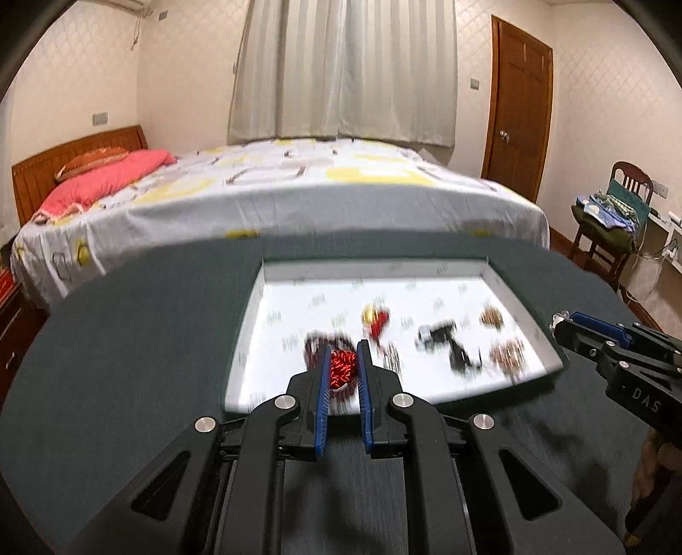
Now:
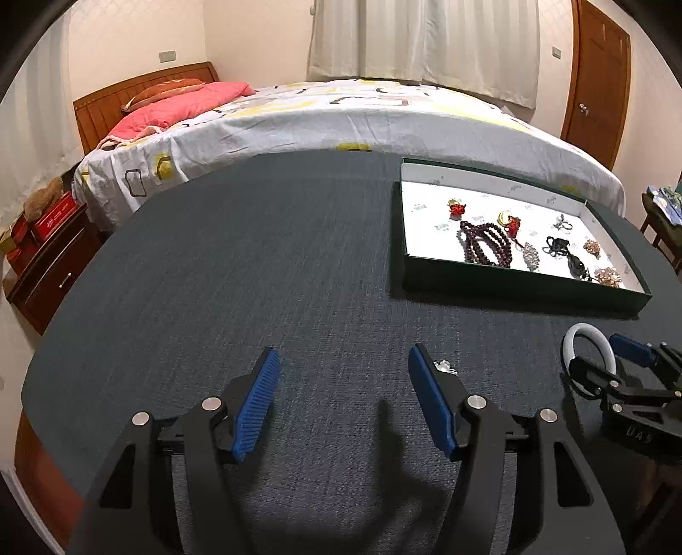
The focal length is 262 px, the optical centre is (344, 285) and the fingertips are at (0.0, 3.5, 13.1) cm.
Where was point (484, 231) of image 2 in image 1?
[336, 340]
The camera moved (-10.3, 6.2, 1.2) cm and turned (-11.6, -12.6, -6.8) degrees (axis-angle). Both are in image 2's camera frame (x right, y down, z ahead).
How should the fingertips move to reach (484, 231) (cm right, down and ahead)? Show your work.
Match in image 1: (336, 340)
Lens distortion: too large to triangulate
Depth: about 24.1 cm
Right of the camera: about 14.6 cm
Down from the camera: about -5.7 cm
From the fingertips = (right, down, depth) - fingertips = (14.6, -5.7, 24.1) - (0.0, 3.5, 13.1) = (14.6, -9.2, 11.0) cm
If I closed now, would that point be between the fingertips? no
